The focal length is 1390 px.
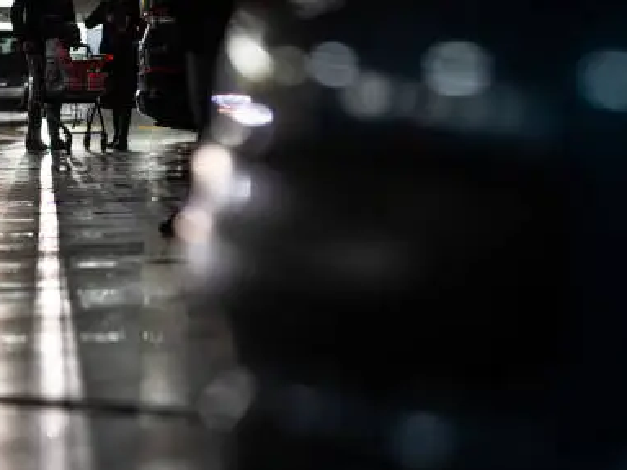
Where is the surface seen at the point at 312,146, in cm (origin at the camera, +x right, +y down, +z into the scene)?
(0, -33, 510)

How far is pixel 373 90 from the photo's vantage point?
487 cm

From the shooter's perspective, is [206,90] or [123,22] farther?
[123,22]

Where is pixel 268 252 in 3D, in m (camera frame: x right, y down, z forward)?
(-0.18, 0.07, 5.44)

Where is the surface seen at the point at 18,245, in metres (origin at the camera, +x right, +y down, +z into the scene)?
(-1.91, 0.07, 8.93)

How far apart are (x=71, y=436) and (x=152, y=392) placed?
619 millimetres

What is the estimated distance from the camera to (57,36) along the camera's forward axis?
1580cm

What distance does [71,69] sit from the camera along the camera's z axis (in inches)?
719

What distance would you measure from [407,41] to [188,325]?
6.88ft

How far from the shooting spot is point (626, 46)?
14.5 ft

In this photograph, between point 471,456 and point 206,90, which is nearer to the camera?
point 471,456

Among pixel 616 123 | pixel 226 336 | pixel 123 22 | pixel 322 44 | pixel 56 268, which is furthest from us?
pixel 123 22

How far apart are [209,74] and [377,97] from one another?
3.78 m

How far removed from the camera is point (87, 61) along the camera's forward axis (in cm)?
1837

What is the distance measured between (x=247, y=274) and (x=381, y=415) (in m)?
1.14

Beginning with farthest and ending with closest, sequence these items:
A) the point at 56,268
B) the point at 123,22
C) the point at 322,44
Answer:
1. the point at 123,22
2. the point at 56,268
3. the point at 322,44

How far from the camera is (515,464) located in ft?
14.2

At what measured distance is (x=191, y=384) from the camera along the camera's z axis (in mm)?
5298

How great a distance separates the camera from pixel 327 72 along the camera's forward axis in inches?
201

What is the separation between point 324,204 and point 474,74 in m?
0.80

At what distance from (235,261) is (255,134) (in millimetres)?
580

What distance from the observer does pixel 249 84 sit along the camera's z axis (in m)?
5.63
